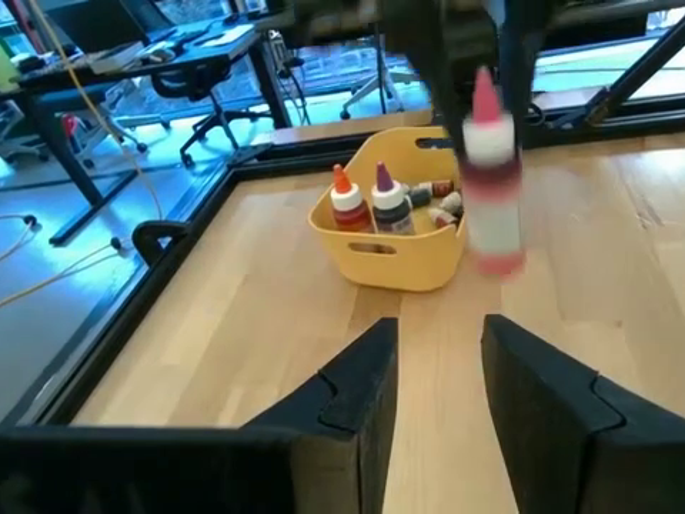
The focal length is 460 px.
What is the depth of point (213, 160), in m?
2.921
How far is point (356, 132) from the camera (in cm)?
74.4
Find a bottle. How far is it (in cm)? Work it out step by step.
Location: (491, 169)
Endpoints: (461, 172), (520, 170)
Size in pixels = √((520 - 461)² + (172 - 170)²) = 59 px
True size ≈ 3.1 cm
Depth = focal length × true size / size in pixels = 460 × 3.1 / 59 = 24.2 cm
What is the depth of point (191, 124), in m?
3.394
